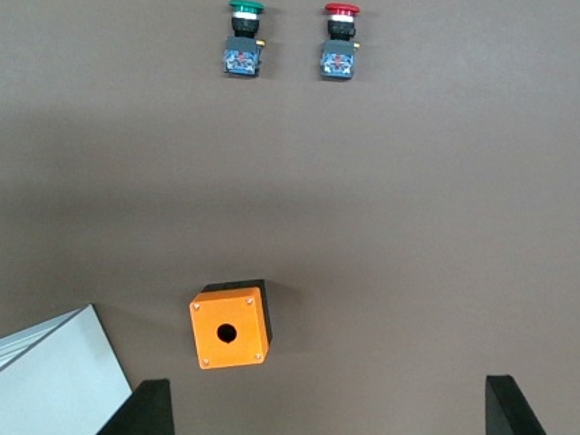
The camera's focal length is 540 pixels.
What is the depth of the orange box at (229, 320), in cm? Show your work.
Real span ≈ 9.0 cm
Opposite edges: (226, 284), (234, 365)
Span in pixels = √((234 − 226)² + (365 − 284)²) = 81 px
Distance = focal length × real span / span in pixels = 540 × 9.0 / 81 = 60.0 cm
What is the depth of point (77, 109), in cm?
60.6
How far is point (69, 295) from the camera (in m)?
0.637
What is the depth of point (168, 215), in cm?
62.5
